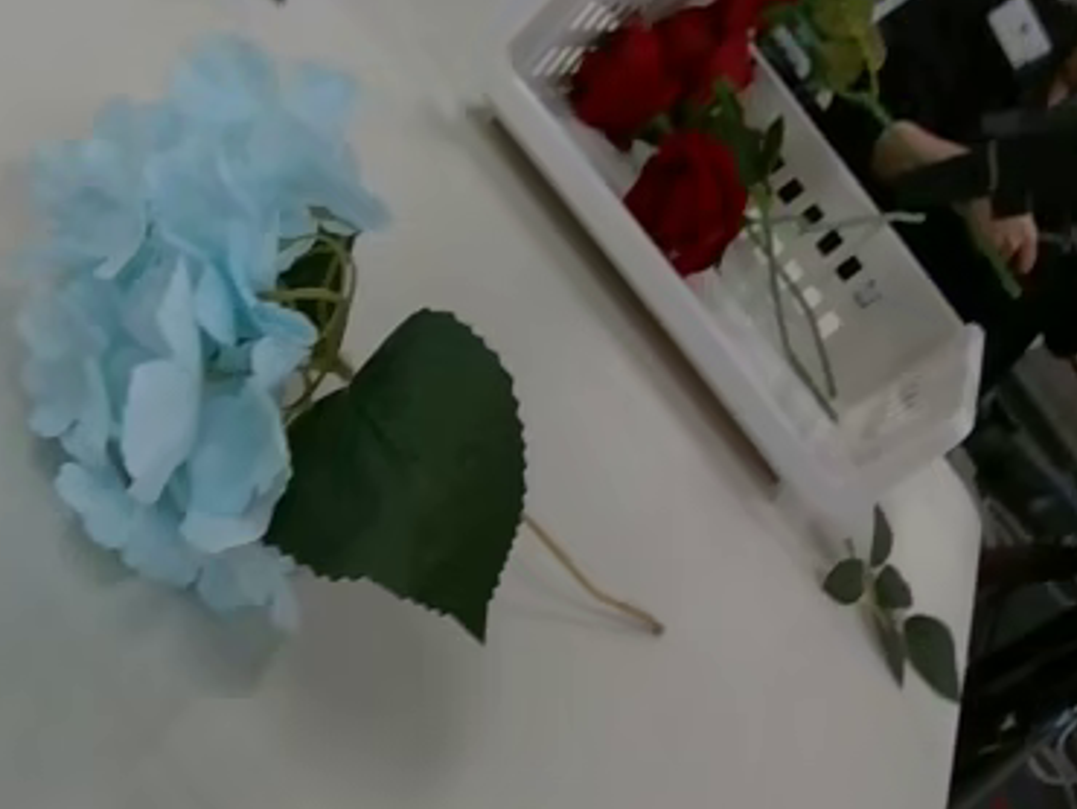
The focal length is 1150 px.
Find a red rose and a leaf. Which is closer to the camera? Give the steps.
Red rose: at (691, 199), depth ≈ 68.7 cm
Leaf: at (423, 469), depth ≈ 30.2 cm
Compare the depths: 30.2 < 68.7
Closer to the camera: leaf
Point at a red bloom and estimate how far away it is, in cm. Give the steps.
Position in the image: (627, 82)
Endpoints: (580, 118), (663, 54)
Apparent size = sqrt((663 - 580)^2 + (118 - 54)^2) = 105 px
Actual size ≈ 7.2 cm
Distance = focal length * actual size / apparent size = 1150 * 7.2 / 105 = 78.9 cm
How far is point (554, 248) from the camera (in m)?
0.67
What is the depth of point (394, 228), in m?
0.54
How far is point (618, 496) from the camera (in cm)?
56.4
